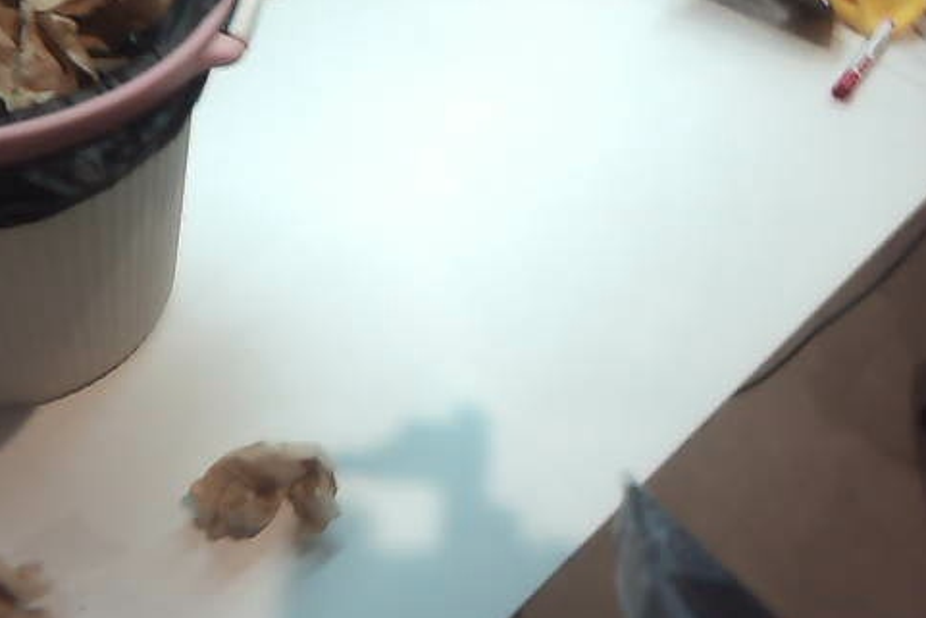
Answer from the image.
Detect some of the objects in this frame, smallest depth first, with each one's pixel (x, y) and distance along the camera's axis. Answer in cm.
crumpled brown paper: [247, 488], 46.9 cm
red marker: [882, 33], 86.0 cm

